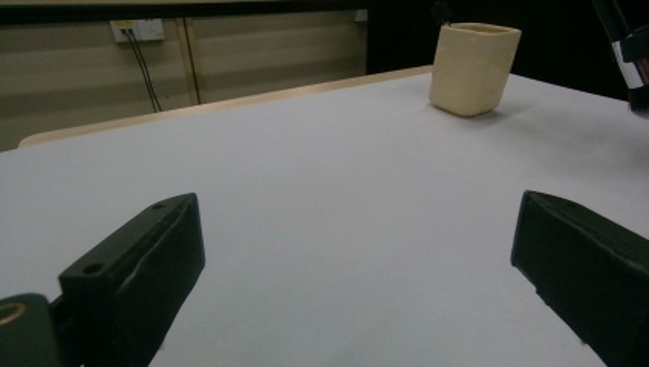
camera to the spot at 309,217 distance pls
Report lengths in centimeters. The camera is 26.8 cm from the spot at 309,217.
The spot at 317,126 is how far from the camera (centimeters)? It's roughly 42.1 cm from the lens.
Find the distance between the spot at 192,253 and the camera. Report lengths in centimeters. 8.4 cm.
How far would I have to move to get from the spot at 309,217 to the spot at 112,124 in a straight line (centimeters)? Approximately 36.6 cm.
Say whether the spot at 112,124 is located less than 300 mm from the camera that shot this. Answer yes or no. No.
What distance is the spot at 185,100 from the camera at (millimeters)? It's roughly 1477 mm from the lens.
